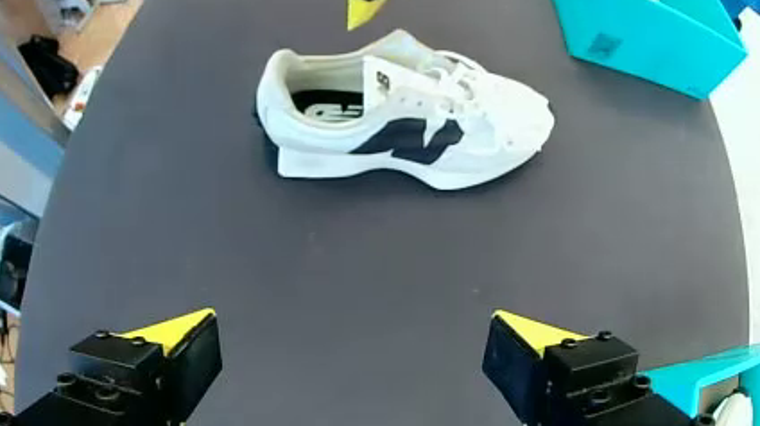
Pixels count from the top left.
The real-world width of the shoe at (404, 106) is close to 125 millimetres.
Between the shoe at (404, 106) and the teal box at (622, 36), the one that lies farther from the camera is the teal box.
